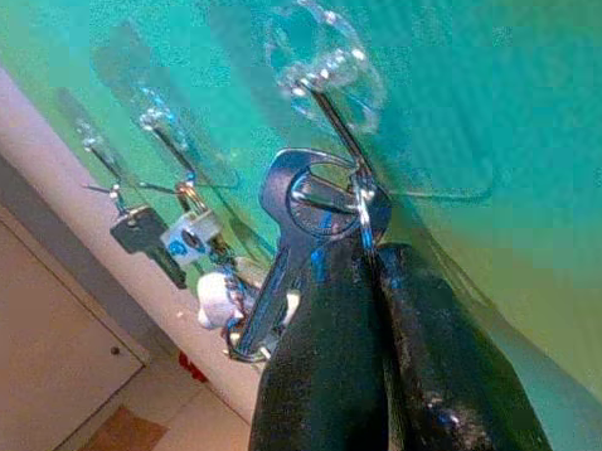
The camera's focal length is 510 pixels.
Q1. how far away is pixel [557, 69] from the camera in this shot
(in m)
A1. Around 0.059 metres.

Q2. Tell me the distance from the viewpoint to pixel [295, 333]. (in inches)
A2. Around 2.9 inches.

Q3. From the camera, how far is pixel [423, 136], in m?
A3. Around 0.084 metres.

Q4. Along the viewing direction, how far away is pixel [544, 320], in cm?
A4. Around 9.4 centimetres.

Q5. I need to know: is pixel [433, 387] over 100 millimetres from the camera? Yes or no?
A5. No.

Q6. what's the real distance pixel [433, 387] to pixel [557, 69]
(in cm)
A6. Around 4.2 centimetres.

